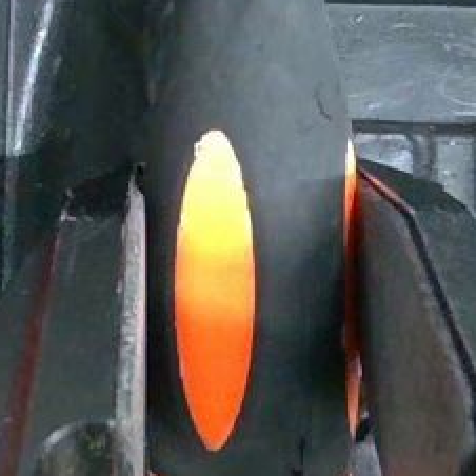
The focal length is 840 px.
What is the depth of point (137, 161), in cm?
10.3
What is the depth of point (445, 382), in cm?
6.4
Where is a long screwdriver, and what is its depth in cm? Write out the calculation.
Position in the image: (251, 274)
Endpoints: (154, 106), (344, 106)
Size in the image = 344 − 154 = 190 px
Physical size ≈ 2.0 cm
Depth = focal length × physical size / size in the image = 840 × 2.0 / 190 = 8.8 cm
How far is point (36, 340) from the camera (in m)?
0.067
